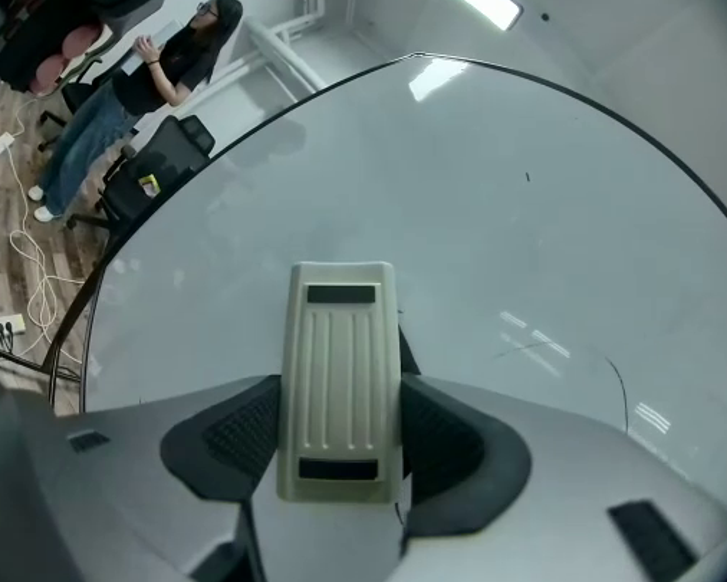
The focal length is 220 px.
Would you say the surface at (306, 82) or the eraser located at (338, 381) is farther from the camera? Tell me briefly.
The surface at (306, 82) is further away.
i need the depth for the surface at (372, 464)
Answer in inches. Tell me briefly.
Looks like 3.2 in.
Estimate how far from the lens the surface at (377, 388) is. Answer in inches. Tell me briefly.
3.6 in, roughly.
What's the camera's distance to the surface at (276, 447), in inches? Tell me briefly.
It's 3.3 in away.
